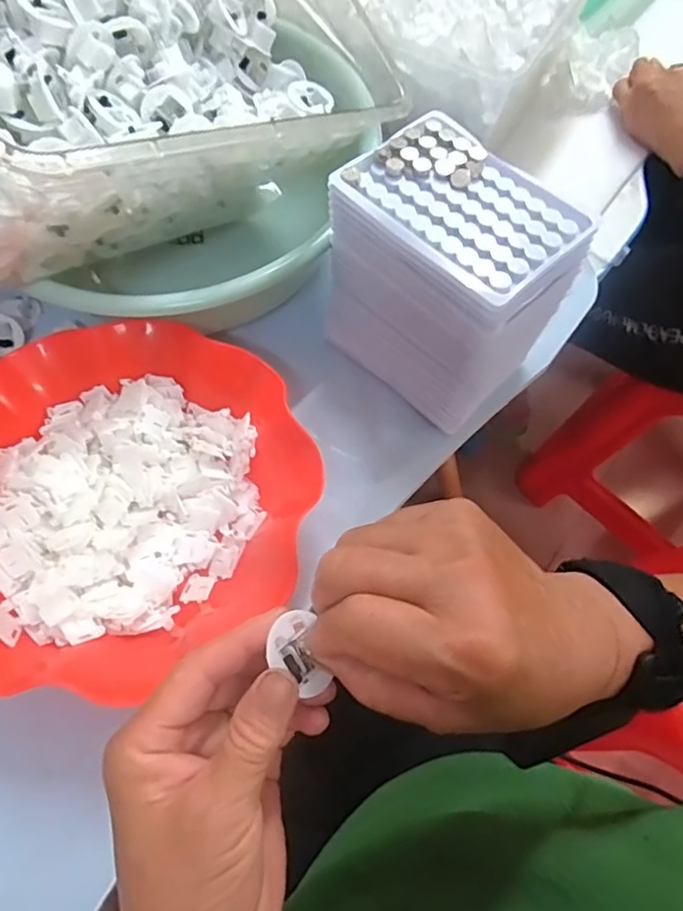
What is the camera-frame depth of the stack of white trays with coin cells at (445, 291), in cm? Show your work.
Opposite edges: (329, 177), (543, 329)
True size parallel to the image plane ≈ 17.6 cm
Size in pixels = √((543 - 329)² + (329 - 177)²) = 262 px
Focal length ≈ 590 px
Distance = focal length × true size / size in pixels = 590 × 17.6 / 262 = 39.6 cm
